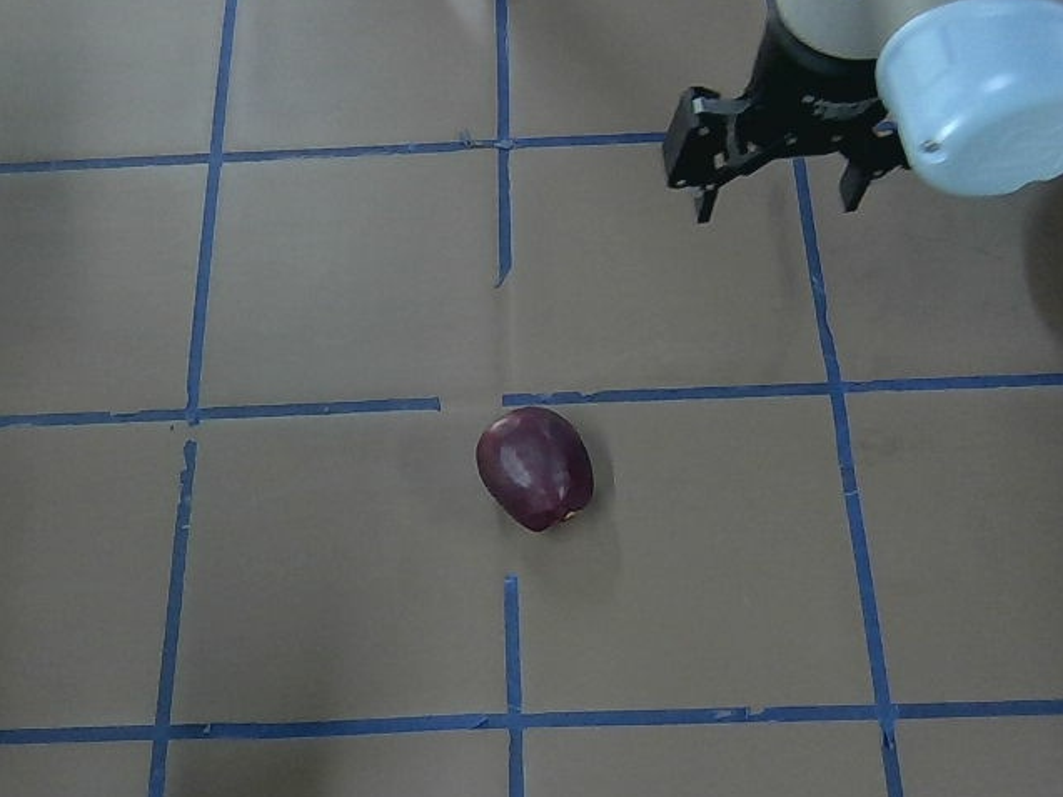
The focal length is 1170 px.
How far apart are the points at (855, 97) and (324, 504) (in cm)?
46.9
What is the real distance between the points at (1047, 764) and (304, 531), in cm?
52.5
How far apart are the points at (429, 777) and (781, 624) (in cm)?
26.2
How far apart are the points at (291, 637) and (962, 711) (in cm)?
45.7
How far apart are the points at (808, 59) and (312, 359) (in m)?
0.463
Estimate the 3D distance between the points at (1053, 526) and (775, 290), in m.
0.262
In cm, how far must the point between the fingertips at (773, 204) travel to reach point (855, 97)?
15.1
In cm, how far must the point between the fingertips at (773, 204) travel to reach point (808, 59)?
16.0
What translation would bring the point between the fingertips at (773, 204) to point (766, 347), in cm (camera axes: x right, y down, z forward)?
3.5, 8.0, 16.3
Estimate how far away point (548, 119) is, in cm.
99.1
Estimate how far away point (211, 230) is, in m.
0.964
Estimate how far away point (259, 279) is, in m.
0.944
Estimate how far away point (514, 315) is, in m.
0.915
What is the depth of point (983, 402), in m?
0.864
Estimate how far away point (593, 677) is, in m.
0.797
